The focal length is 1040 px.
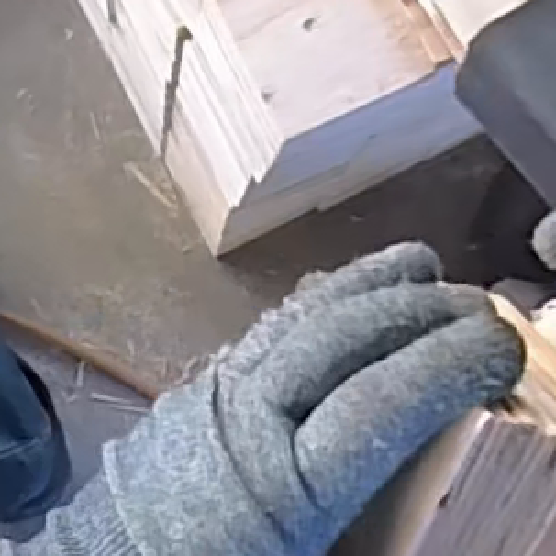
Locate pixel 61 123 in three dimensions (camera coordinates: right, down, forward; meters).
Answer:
(-0.177, -0.126, 0.840)

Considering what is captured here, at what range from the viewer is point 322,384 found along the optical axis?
0.985ft

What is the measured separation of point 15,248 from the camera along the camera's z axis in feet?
2.658

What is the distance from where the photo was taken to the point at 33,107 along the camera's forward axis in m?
0.841

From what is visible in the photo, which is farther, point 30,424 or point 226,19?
point 30,424

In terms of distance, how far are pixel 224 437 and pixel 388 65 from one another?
30.6cm

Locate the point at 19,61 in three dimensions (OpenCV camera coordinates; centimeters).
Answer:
(-21.4, -18.0, 84.8)

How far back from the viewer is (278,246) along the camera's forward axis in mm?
846

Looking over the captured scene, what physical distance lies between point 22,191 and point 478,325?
0.585 m

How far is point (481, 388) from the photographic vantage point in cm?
29.6

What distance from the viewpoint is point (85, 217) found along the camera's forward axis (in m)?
0.822

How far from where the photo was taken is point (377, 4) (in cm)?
56.3

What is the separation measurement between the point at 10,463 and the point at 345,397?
1.285 feet

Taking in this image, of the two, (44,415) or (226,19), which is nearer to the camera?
(226,19)

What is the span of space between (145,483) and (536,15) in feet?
0.636

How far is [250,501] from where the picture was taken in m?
0.289

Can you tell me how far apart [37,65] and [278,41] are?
36.5 cm

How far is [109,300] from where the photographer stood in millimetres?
806

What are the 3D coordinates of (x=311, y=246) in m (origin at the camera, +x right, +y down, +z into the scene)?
(0.025, -0.025, 0.848)

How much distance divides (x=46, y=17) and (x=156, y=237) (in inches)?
8.37
